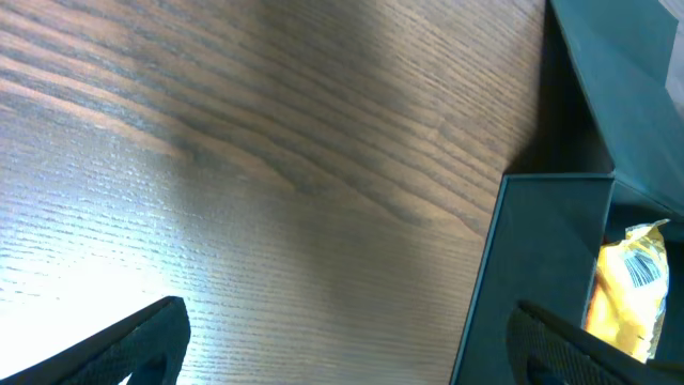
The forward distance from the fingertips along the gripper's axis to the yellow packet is 93 millimeters.
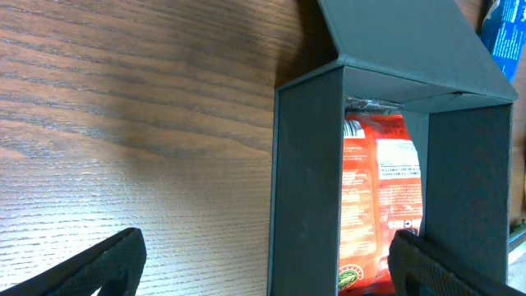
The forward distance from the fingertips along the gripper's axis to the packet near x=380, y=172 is 108 millimeters.
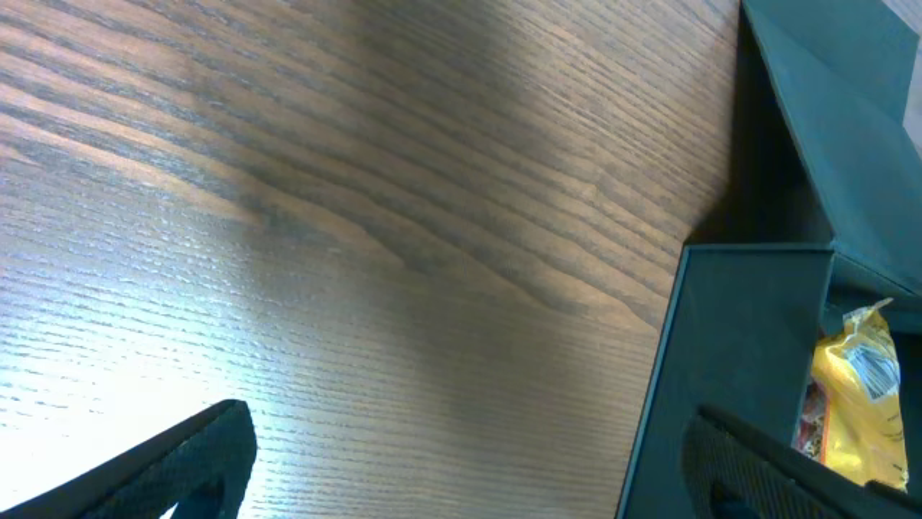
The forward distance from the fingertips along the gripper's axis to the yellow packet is 100 millimeters.
